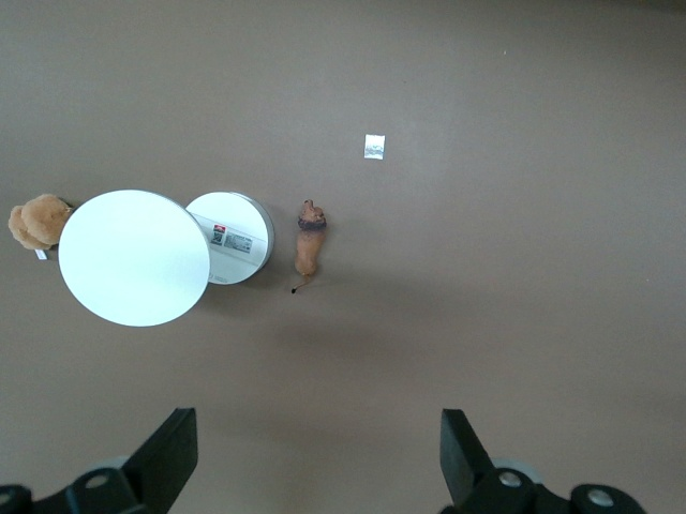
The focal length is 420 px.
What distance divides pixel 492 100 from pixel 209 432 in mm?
598

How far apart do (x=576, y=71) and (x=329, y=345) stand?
1.549ft

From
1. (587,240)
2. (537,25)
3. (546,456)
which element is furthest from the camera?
(546,456)

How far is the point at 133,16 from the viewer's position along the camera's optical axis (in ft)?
1.684

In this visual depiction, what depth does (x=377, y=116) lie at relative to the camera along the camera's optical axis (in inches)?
20.65

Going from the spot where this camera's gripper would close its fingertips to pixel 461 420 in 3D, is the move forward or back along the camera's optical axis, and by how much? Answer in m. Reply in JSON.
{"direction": "back", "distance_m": 0.026}

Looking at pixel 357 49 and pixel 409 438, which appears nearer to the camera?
pixel 357 49

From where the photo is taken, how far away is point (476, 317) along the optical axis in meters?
0.564

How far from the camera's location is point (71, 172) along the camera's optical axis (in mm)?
547

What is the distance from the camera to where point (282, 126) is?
20.87 inches

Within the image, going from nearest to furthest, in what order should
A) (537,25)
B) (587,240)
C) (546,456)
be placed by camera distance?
(537,25), (587,240), (546,456)

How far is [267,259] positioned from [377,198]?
0.166m

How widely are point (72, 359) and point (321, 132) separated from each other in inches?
18.75

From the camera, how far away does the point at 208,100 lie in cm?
52.7

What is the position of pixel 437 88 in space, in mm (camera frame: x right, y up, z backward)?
(114, 217, -517)

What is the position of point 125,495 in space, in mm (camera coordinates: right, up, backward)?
(-53, -56, -98)

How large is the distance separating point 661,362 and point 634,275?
0.431ft

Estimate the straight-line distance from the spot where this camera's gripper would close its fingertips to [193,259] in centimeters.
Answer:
22.6

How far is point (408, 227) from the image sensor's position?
547mm

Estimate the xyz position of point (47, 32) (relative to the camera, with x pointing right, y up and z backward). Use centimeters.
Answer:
(-37.6, 28.8, -51.9)

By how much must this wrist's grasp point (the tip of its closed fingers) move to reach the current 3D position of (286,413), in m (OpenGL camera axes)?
(-0.075, -0.156, -0.430)

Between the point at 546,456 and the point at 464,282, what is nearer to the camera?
the point at 464,282

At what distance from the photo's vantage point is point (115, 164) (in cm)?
54.4

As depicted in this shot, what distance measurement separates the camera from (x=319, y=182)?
0.541m

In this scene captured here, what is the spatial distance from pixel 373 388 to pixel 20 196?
54.6 centimetres

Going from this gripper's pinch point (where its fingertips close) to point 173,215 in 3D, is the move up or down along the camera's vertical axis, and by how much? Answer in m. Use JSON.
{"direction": "up", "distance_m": 0.100}
